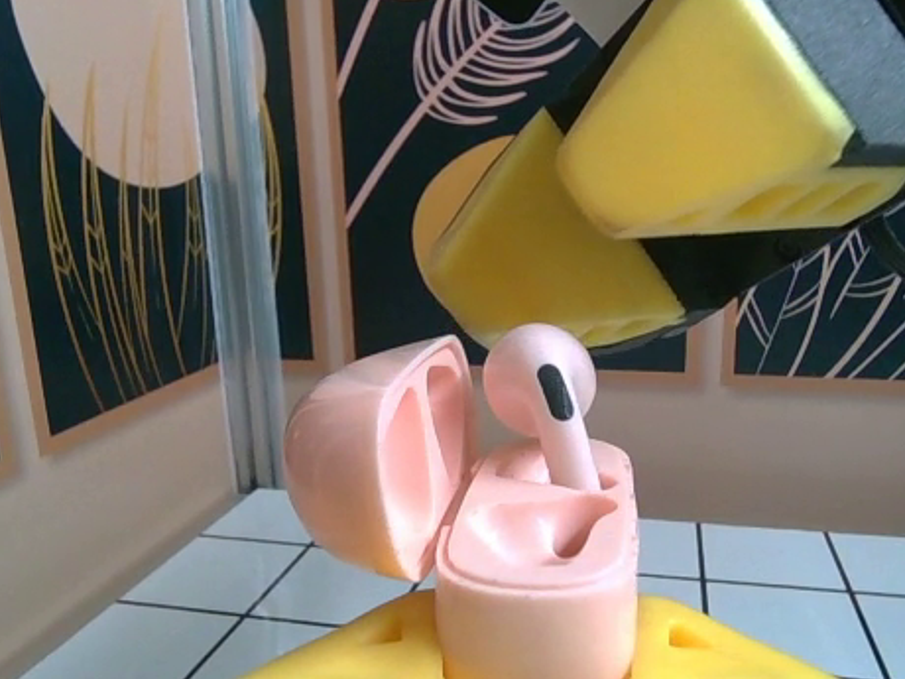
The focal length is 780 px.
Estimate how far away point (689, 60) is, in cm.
10.8
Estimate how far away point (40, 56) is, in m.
0.509
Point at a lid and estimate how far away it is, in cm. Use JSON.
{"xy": [382, 435], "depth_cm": 7.2}
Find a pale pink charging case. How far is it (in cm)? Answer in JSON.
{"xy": [390, 489], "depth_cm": 7.5}
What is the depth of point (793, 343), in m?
0.663
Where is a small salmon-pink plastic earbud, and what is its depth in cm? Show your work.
Location: (540, 370)
Edge pixels: (493, 410), (589, 406)
Apparent size = √((589 − 493)² + (410 − 406)²) = 96 px
Physical size ≈ 1.2 cm
Depth = focal length × physical size / apparent size = 780 × 1.2 / 96 = 9.8 cm
